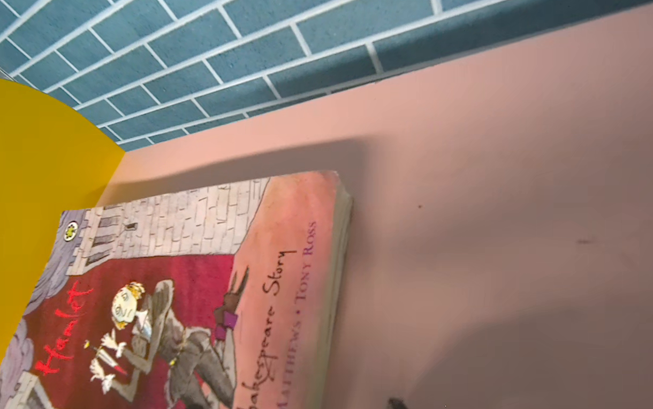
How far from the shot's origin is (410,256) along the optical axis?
5.07 inches

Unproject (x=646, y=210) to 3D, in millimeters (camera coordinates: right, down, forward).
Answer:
(87, 2, 109)

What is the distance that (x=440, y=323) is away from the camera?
4.48 inches

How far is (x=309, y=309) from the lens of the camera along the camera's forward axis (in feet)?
0.389

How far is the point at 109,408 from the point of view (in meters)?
0.137

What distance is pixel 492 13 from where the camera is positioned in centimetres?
31.0

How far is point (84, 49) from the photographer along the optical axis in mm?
443

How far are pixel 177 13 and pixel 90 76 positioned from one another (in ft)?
0.700

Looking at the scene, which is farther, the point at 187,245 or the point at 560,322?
the point at 187,245

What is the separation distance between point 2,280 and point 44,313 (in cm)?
3.4

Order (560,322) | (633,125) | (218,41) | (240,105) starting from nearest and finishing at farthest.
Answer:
(560,322), (633,125), (218,41), (240,105)

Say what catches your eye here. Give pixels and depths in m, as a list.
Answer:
- grey-and-red illustrated book [189, 322]: 0.140 m

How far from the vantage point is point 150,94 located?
487 mm

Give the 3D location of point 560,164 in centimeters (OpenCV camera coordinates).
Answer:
(7.4, -1.2, 12.5)

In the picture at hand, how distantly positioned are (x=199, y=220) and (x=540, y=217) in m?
0.131

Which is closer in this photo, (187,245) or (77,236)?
(187,245)

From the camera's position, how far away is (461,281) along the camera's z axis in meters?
0.118

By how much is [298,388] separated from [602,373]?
7.7 centimetres
